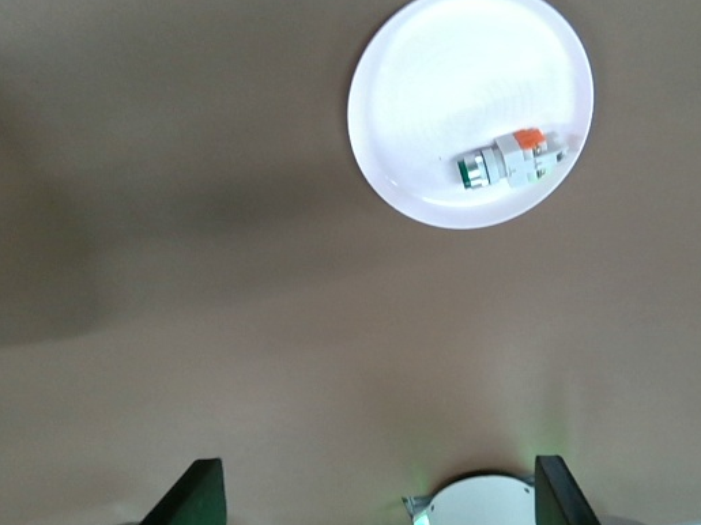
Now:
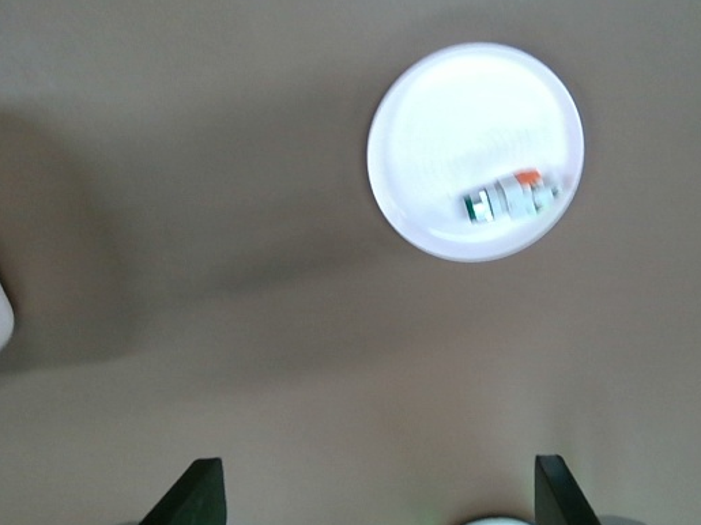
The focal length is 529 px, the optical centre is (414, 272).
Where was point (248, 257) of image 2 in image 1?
[219, 227]
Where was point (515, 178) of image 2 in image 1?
[515, 140]
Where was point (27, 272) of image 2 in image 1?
out of view
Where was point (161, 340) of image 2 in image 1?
[130, 314]
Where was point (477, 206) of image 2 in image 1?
[472, 171]
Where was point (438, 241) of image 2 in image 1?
[429, 207]
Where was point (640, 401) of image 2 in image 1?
[635, 364]
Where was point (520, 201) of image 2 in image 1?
[520, 167]
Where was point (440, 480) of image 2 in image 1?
[430, 441]
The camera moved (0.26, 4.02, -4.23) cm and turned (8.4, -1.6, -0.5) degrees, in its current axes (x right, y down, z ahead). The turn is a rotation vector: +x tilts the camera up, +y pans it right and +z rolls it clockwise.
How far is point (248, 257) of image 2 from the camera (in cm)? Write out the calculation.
Same point in image 1: (219, 227)
Lens distortion: small
With the camera's turn undone = (219, 227) rotated by (-8.4, 1.6, 0.5) degrees = (236, 303)
Disparity in y = 303 - 257 = 46 px
Pixels from centre = 303 - 272 = 31 px
Depth = (focal length * move down - pixels from centre * move ahead) / disparity = (529 * 4.02 - 31 * (-4.23)) / 46 = (2126.58 - (-131.13)) / 46 = 2257.71 / 46 = 49.1 cm
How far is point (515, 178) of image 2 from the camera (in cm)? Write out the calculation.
Same point in image 1: (515, 140)
Lens distortion: small
With the camera's turn undone = (515, 140) rotated by (-8.4, 1.6, 0.5) degrees = (528, 220)
Disparity in y = 220 - 178 = 42 px
Pixels from centre = 220 - 272 = -52 px
Depth = (focal length * move down - pixels from centre * move ahead) / disparity = (529 * 4.02 - (-52) * (-4.23)) / 42 = (2126.58 - 219.96) / 42 = 1906.62 / 42 = 45.4 cm
